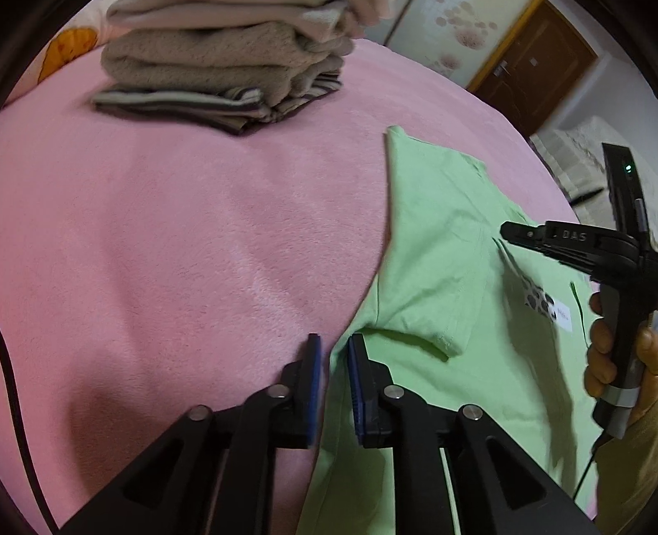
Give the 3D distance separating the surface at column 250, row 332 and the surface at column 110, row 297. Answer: 7.8 cm
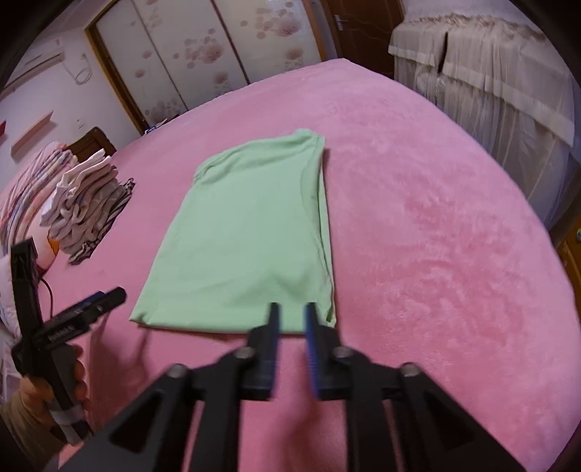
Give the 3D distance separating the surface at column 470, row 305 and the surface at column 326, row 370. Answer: 13.0 cm
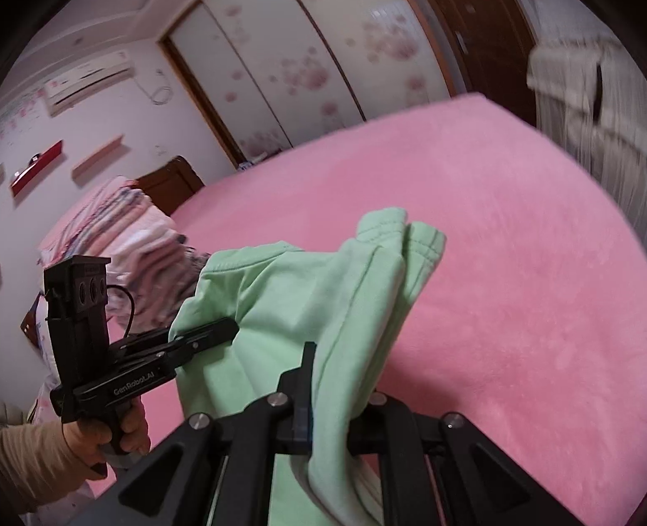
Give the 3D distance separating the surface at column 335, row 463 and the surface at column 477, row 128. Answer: 73.3 cm
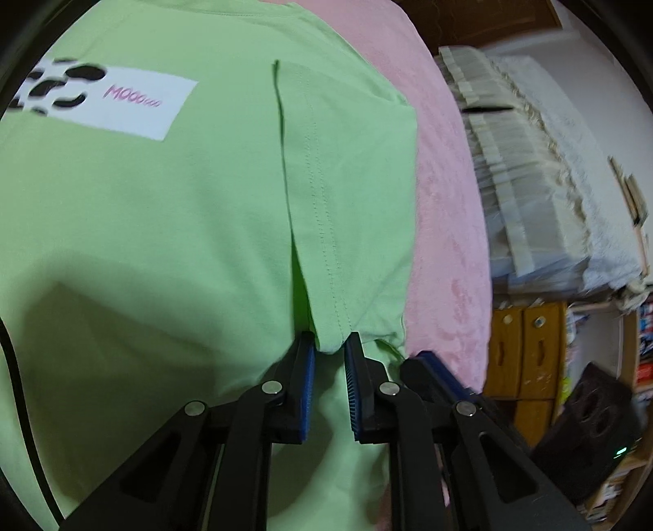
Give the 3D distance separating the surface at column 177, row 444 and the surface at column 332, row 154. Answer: 15.5 cm
